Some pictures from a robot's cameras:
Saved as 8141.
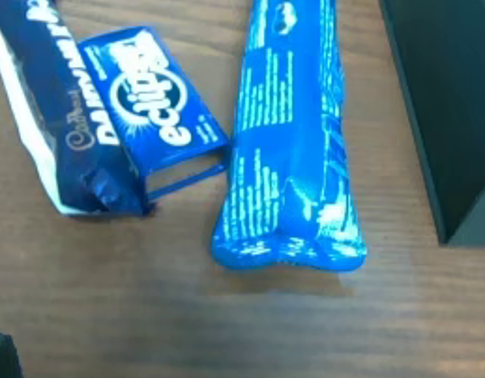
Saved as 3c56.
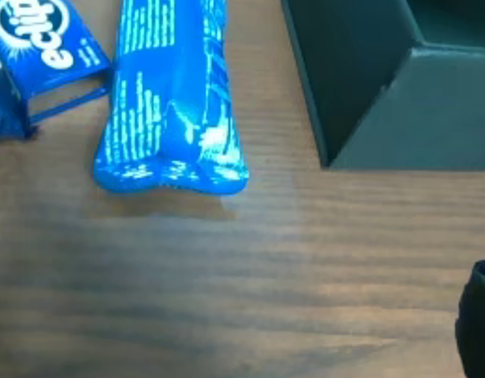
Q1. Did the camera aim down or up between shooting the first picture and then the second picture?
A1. Down

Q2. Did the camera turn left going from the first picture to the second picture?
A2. No

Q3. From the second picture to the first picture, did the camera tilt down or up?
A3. Up

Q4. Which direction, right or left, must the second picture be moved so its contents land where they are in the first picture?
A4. Right

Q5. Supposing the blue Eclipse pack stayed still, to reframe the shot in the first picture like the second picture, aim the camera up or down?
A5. Down

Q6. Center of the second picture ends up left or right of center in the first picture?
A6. Right

